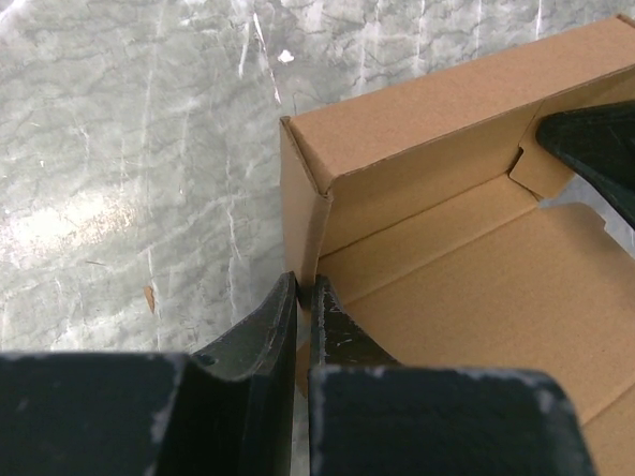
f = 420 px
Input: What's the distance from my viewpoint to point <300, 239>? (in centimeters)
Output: It's roughly 12 cm from the lens.
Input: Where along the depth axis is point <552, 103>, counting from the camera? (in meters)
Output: Around 0.16 m.
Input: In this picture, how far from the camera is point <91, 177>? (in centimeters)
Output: The camera is 16 cm from point <91, 177>.
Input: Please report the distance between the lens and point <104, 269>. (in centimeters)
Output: Maybe 16 cm.
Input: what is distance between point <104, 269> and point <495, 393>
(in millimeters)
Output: Roughly 155 mm in a straight line.
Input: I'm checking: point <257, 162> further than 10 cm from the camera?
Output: yes
